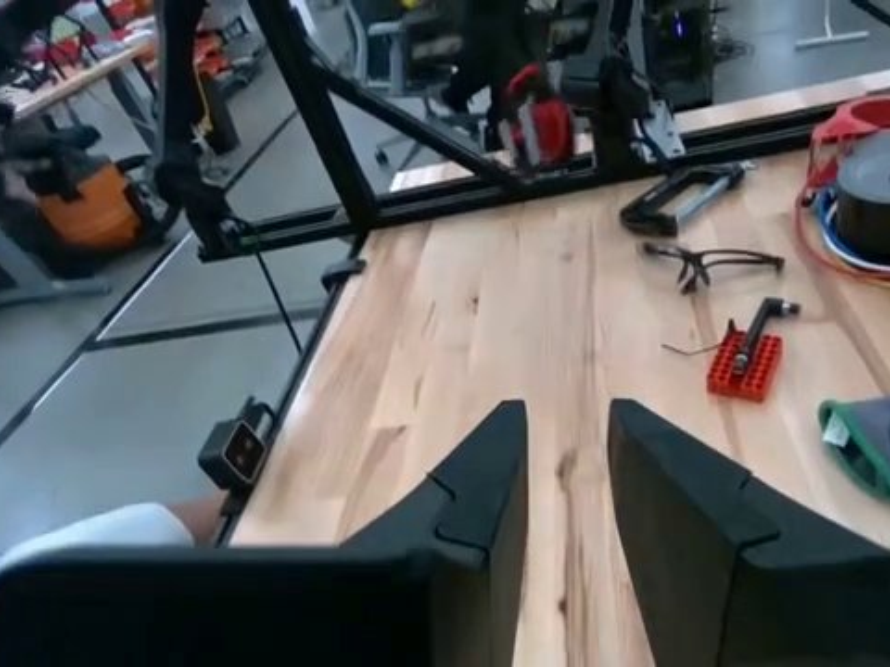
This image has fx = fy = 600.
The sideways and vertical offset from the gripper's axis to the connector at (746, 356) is 17.9 cm right and 13.3 cm down.
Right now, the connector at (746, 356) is 41.0 cm from the gripper tips.
